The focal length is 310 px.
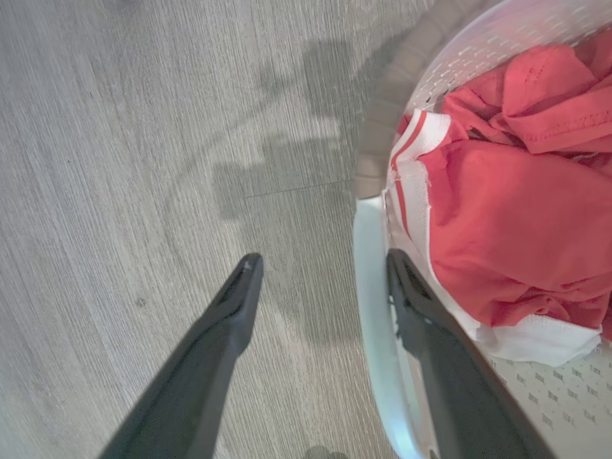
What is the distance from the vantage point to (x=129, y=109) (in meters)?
0.257

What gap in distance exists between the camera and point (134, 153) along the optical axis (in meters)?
0.266

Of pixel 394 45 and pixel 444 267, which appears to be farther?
pixel 394 45

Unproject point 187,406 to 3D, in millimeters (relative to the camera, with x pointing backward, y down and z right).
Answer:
(-62, 34, -22)

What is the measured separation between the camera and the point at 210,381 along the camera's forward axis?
6.7 cm

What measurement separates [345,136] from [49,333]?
0.359m

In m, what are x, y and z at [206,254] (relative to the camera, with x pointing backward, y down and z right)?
(-0.284, 0.022, -0.087)

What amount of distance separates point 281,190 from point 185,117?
94mm

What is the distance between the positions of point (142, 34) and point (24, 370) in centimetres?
37.6

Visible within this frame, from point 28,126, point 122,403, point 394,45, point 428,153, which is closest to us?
point 428,153

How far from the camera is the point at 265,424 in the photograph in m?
0.332

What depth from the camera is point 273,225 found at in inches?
10.50

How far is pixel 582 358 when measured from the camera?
184 mm

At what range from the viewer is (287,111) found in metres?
0.238

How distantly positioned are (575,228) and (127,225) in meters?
0.337

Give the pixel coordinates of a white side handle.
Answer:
[373,332]

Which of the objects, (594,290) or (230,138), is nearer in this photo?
(594,290)

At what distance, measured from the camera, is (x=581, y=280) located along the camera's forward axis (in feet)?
0.589
